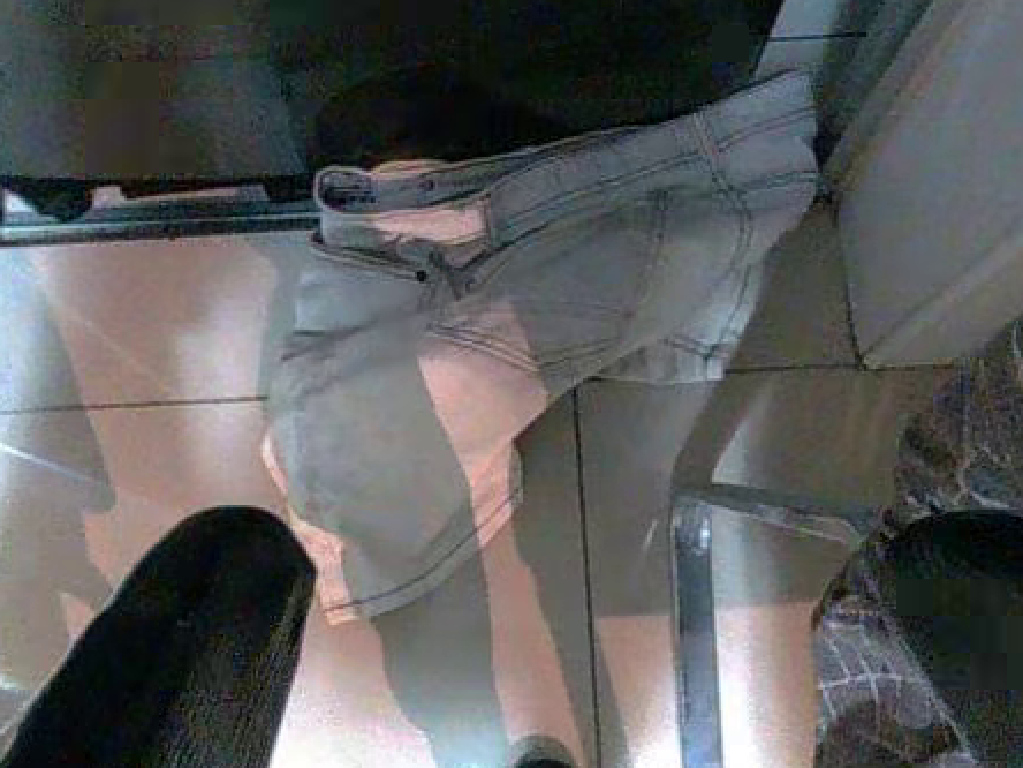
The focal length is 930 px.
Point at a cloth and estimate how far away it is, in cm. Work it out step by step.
Position in the image: (581, 273)
Endpoints: (269, 409), (752, 309)
Apparent size = √((752 - 269)² + (409 - 309)²) = 493 px
Actual size ≈ 33.2 cm
Depth = focal length × actual size / apparent size = 930 × 33.2 / 493 = 62.6 cm
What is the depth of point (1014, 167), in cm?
44.6
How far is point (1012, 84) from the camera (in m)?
0.44
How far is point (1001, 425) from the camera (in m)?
0.22
